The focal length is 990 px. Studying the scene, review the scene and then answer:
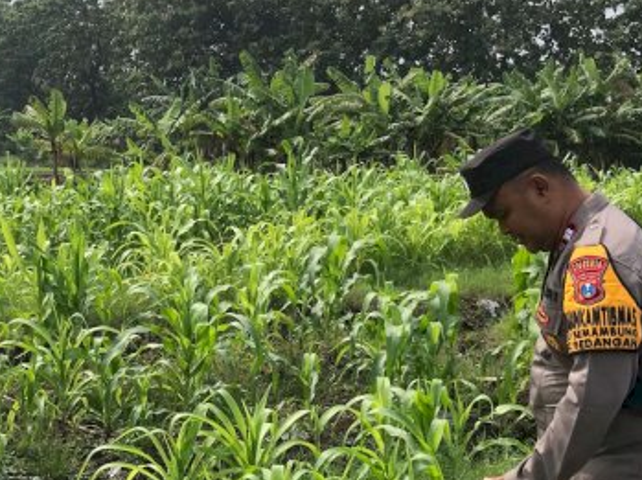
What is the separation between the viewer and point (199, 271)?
5.70 m

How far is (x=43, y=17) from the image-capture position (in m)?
40.2

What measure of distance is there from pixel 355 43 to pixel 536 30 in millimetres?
5870

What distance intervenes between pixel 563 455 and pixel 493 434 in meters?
2.56

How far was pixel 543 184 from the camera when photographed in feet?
7.19

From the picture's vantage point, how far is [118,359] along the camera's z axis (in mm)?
4518

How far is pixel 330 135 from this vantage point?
16.2m

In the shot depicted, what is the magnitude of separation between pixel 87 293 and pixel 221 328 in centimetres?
90

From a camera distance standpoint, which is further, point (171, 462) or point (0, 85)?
point (0, 85)

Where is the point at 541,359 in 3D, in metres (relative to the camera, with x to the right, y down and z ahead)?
(0.50, 0.28, 2.35)

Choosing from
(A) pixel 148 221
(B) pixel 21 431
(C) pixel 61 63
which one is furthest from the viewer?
(C) pixel 61 63

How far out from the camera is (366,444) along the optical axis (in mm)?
4355

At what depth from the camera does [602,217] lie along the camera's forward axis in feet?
7.10

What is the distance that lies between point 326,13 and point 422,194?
25534mm

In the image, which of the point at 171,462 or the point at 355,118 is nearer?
the point at 171,462

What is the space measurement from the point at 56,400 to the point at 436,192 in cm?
540

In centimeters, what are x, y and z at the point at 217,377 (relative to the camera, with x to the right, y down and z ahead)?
(-50, 67, 478)

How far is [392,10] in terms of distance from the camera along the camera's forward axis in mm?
32979

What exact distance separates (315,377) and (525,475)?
2363mm

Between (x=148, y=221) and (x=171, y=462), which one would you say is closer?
(x=171, y=462)

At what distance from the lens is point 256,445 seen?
337 centimetres

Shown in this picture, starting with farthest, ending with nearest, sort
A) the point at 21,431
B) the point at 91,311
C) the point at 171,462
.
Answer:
the point at 91,311
the point at 21,431
the point at 171,462

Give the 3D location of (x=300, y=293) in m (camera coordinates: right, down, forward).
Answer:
(-0.12, 0.29, 5.48)
